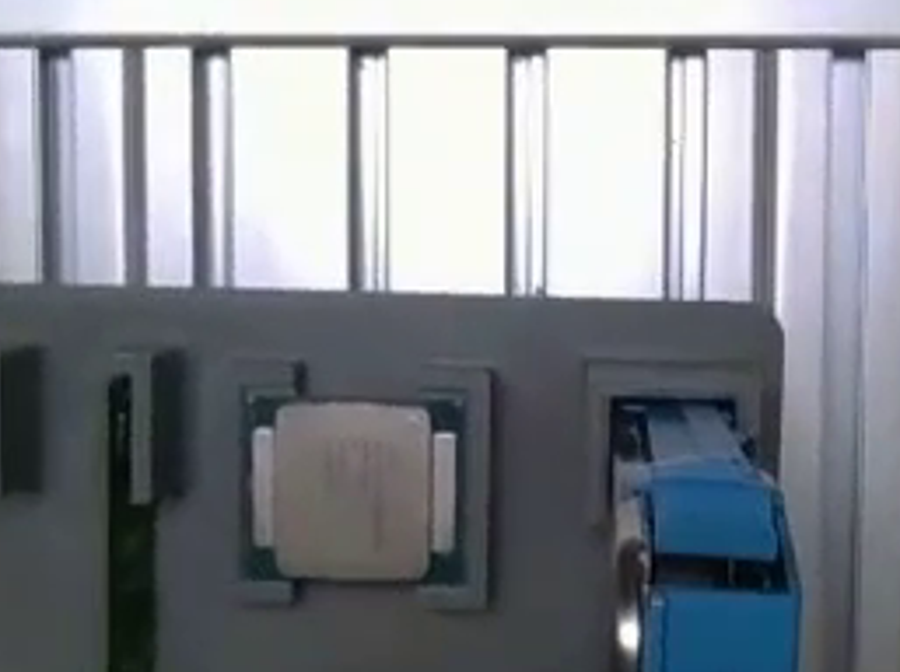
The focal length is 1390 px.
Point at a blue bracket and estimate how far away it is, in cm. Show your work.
Position in the image: (719, 642)
Edges: (645, 596), (798, 578)
Size in pixels = sqrt((798 - 645)**2 + (596 - 578)**2) = 154 px
Actual size ~ 2.2 cm
Depth = focal length * actual size / size in pixels = 1390 * 2.2 / 154 = 19.9 cm
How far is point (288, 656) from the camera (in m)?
0.343
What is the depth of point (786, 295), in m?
0.347
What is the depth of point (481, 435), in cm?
33.2
